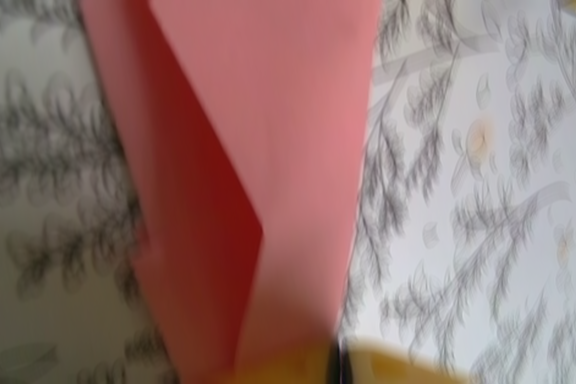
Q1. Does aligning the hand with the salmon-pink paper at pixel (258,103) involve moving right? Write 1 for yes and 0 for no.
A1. 0

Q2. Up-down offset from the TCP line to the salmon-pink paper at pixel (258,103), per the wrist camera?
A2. Up by 2.0 inches.

